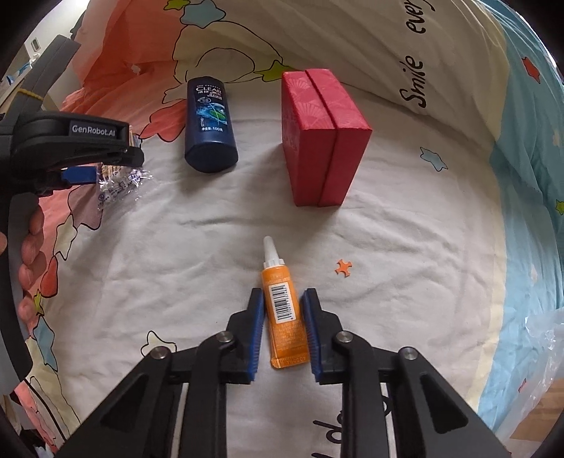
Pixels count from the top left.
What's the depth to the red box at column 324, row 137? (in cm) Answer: 9.0 cm
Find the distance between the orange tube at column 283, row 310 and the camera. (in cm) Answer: 11.2 cm
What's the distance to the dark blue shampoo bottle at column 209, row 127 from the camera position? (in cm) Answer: 14.1 cm
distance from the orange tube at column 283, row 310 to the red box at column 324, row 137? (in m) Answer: 0.089 m
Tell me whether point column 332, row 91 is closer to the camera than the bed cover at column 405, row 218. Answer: yes
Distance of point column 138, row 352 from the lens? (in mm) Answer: 109 mm
